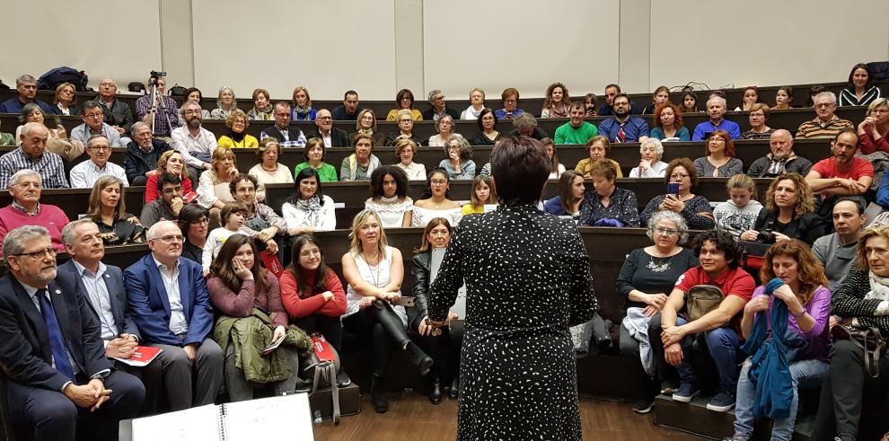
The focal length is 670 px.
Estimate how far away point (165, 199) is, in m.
4.012
